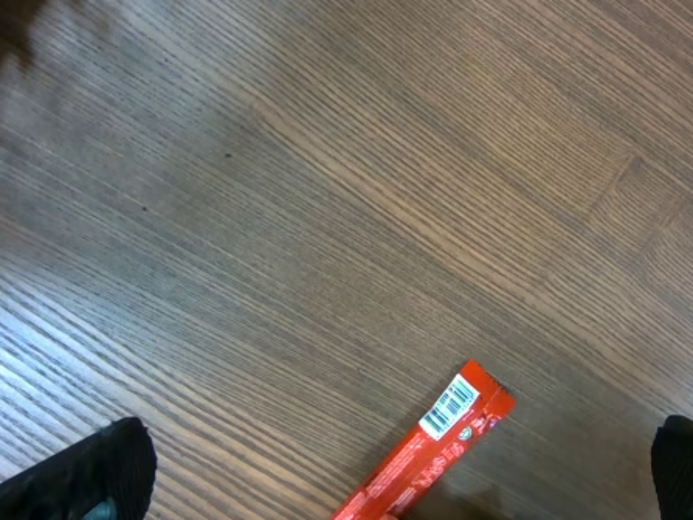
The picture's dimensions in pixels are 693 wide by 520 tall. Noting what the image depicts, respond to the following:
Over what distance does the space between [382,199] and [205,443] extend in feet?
0.494

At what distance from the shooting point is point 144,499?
0.323 feet

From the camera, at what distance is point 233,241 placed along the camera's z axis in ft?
0.813

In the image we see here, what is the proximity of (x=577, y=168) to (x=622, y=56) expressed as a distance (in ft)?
0.192

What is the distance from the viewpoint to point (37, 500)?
2.84 inches

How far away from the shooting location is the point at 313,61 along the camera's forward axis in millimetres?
237

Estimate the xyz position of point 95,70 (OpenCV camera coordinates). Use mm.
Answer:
(-111, -84, 240)

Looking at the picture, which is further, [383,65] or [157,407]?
[157,407]

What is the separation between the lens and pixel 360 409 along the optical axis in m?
0.258

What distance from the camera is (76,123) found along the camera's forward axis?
0.796 feet

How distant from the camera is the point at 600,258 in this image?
24.6 centimetres

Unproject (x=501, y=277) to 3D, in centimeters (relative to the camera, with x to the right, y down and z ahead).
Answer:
(7.9, 0.9, 24.8)

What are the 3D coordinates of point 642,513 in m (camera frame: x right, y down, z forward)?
(0.168, 0.144, 0.264)

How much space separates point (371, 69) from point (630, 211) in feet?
0.487

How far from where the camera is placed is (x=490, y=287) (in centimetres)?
24.9

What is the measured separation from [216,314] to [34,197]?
0.096 metres

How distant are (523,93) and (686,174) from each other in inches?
3.80

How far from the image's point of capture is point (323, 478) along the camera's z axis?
0.862 feet

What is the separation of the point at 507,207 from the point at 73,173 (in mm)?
204
